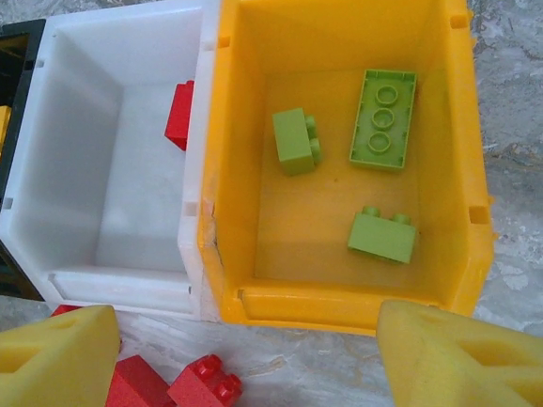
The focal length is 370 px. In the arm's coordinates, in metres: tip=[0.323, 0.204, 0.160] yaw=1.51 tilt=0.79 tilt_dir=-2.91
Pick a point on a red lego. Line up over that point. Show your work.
Red lego: pixel (180, 114)
Spot straight below the gripper: (304, 308)
Offset right in the image ≈ -0.073 m
Offset up in the image ≈ 0.123 m
Image right, in the arm's axes = (cos(yaw), sin(yaw)) = (cos(1.51), sin(1.51)) = (0.061, 0.998)
Image up, in the arm's axes = (-sin(yaw), cos(yaw)) = (-0.998, 0.061)
Move = offset right × image right + offset up × image up = -0.073 × (0.061, 0.998) + 0.123 × (-0.998, 0.061) = (-0.127, -0.065) m
New position = tip + move = (0.323, 0.204) + (-0.127, -0.065) = (0.196, 0.139) m
Length of the move = √((-0.127)² + (-0.065)²) = 0.143 m
Lined up before moving (within 0.02 m)? 0.143 ≥ 0.02, so no
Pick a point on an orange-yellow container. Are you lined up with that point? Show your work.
Orange-yellow container: pixel (354, 299)
Spot straight below the gripper: (304, 308)
Offset right in the image ≈ 0.025 m
Offset up in the image ≈ 0.004 m
Image right, in the arm's axes = (cos(yaw), sin(yaw)) = (cos(1.51), sin(1.51)) = (0.061, 0.998)
Image up, in the arm's axes = (-sin(yaw), cos(yaw)) = (-0.998, 0.061)
Move = offset right × image right + offset up × image up = 0.025 × (0.061, 0.998) + 0.004 × (-0.998, 0.061) = (-0.002, 0.025) m
New position = tip + move = (0.323, 0.204) + (-0.002, 0.025) = (0.321, 0.229) m
Length of the move = √((-0.002)² + 0.025²) = 0.025 m
Lined up (within 0.02 m)? 0.025 ≥ 0.02, so no
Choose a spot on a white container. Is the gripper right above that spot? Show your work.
White container: pixel (111, 59)
Spot straight below the gripper: (304, 308)
Offset right in the image ≈ -0.124 m
Offset up in the image ≈ 0.170 m
Image right, in the arm's axes = (cos(yaw), sin(yaw)) = (cos(1.51), sin(1.51)) = (0.061, 0.998)
Image up, in the arm's axes = (-sin(yaw), cos(yaw)) = (-0.998, 0.061)
Move = offset right × image right + offset up × image up = -0.124 × (0.061, 0.998) + 0.170 × (-0.998, 0.061) = (-0.177, -0.113) m
New position = tip + move = (0.323, 0.204) + (-0.177, -0.113) = (0.146, 0.091) m
Length of the move = √((-0.177)² + (-0.113)²) = 0.210 m
Lined up (within 0.02 m)? 0.210 ≥ 0.02, so no
